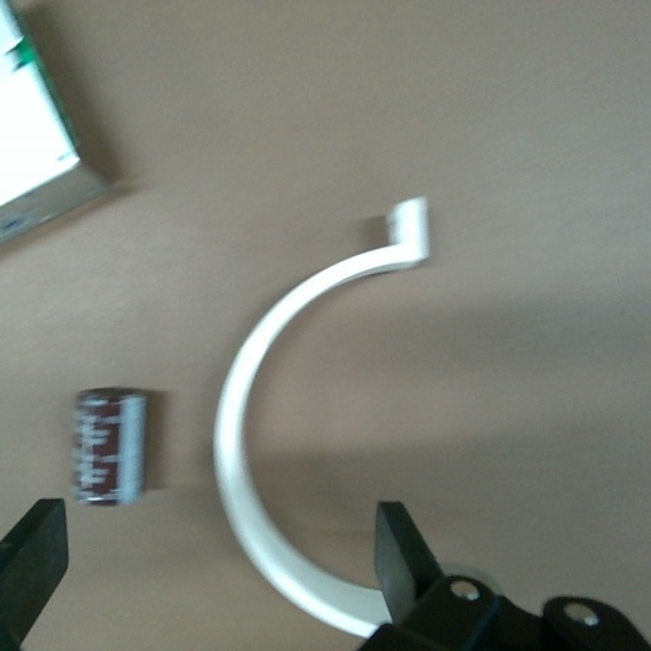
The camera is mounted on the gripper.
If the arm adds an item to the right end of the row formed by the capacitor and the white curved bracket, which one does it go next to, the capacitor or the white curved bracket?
the white curved bracket
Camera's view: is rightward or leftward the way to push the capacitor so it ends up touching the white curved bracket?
rightward
